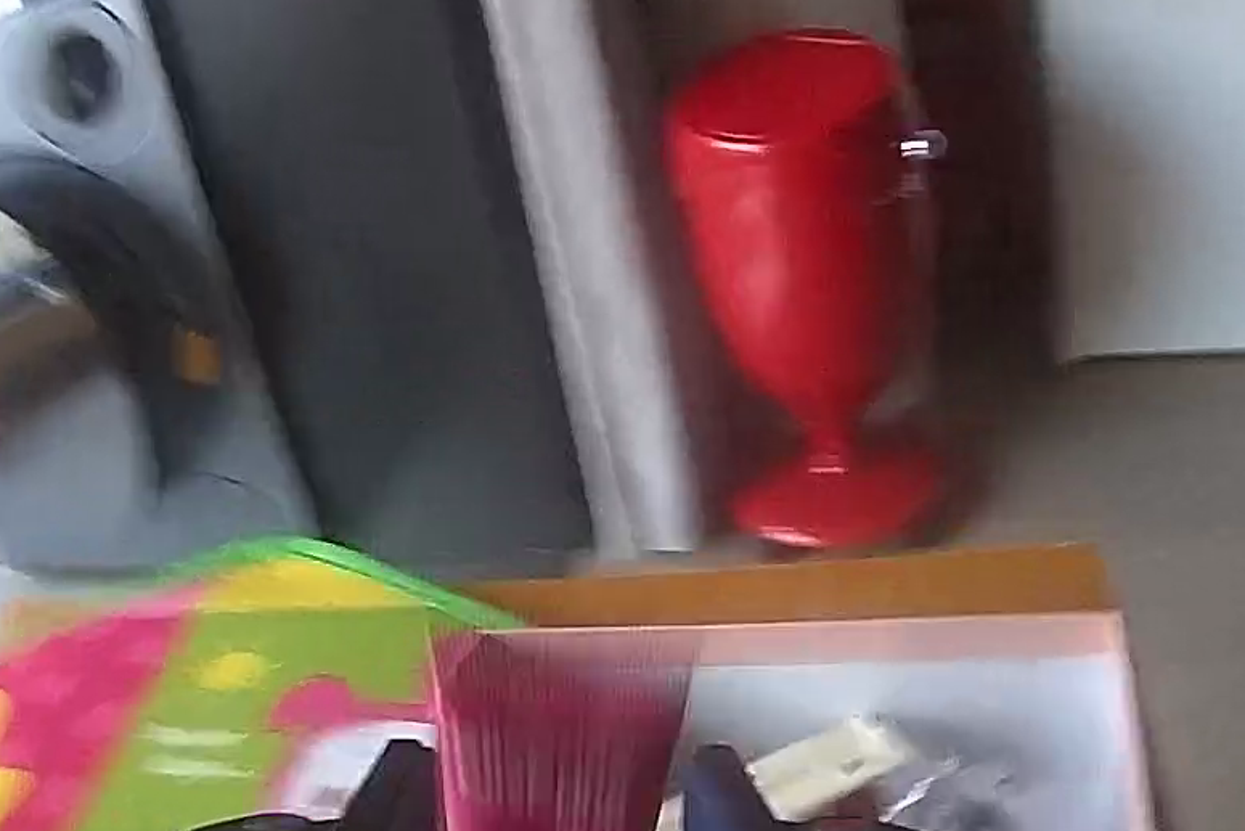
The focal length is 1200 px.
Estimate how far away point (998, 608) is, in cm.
42.9
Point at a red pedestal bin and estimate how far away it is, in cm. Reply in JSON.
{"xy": [797, 240], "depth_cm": 111.0}
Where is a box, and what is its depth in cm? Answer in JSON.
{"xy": [1114, 696], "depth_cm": 30.8}
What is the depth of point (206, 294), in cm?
134.1
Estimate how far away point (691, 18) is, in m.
1.320
